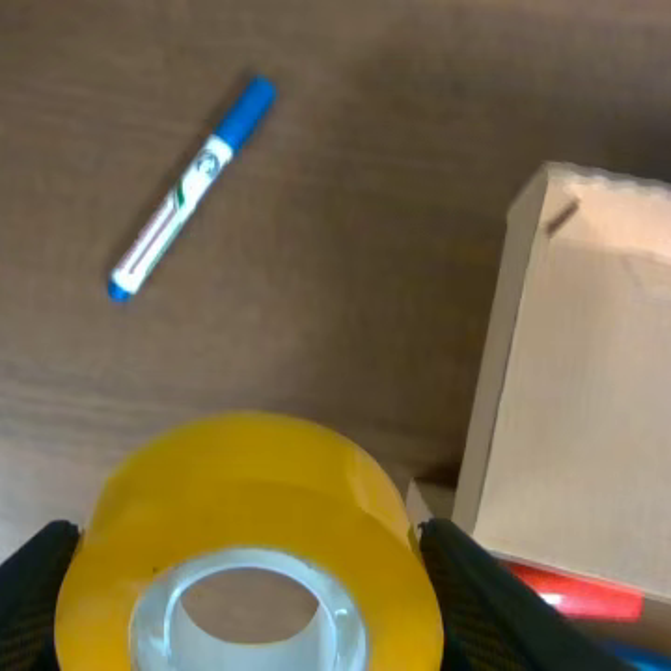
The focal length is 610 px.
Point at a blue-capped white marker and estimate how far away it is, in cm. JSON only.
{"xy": [246, 112], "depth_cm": 31.6}
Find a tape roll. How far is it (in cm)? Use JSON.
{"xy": [250, 492], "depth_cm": 7.3}
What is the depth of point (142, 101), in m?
0.34
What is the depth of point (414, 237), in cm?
32.2
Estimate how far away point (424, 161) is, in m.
0.32
